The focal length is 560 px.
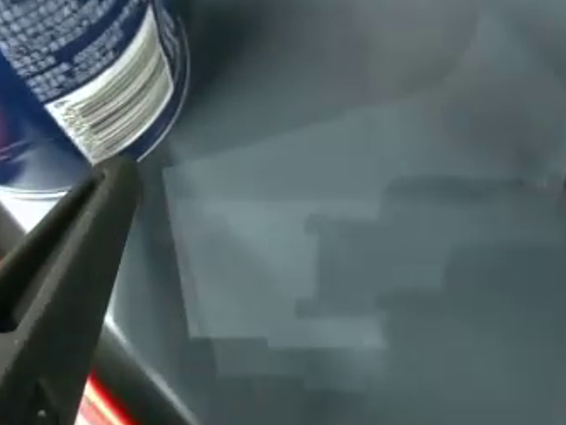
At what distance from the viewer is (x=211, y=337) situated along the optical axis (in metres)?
0.132

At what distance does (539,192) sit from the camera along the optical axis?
0.150 meters

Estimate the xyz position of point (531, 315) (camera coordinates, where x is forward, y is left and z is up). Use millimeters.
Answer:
(144, -65, -27)

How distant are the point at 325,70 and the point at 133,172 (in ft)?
0.192

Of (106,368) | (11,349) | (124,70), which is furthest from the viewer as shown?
(106,368)

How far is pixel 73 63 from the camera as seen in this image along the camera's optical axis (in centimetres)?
8.8

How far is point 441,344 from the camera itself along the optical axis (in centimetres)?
13.9

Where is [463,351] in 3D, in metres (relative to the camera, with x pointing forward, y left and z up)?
(0.139, -0.045, -0.035)

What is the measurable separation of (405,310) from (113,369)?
0.071 meters

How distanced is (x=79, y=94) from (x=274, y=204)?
5.7cm

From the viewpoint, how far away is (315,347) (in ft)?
0.442

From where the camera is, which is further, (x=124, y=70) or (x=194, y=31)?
(x=194, y=31)

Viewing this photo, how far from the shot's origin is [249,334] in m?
0.133

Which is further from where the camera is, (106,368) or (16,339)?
(106,368)

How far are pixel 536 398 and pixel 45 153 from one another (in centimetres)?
12.8

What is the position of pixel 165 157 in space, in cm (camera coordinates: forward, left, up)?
(13.8, 2.9, 1.4)

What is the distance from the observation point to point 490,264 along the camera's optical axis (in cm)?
14.5

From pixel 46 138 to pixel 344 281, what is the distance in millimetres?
74

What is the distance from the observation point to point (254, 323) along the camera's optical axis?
0.439ft

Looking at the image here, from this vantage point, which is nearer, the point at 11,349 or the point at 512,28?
the point at 11,349

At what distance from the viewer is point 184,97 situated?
14.2cm

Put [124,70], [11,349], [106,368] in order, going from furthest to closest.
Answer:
[106,368]
[124,70]
[11,349]
